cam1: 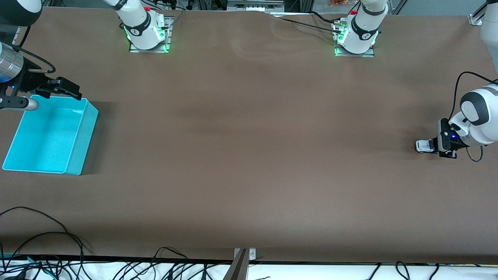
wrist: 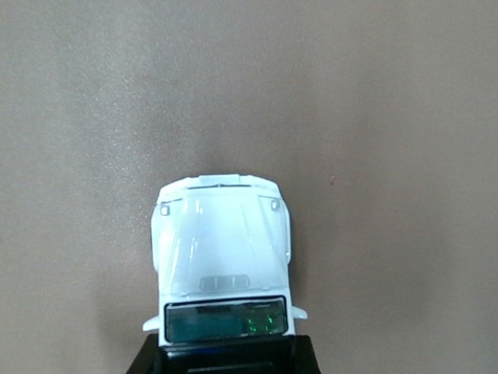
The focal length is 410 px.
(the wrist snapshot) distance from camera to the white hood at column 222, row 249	13.9 cm.
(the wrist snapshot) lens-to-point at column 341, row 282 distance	17.2 cm.
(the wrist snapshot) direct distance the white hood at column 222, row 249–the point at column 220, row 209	1.4 cm.
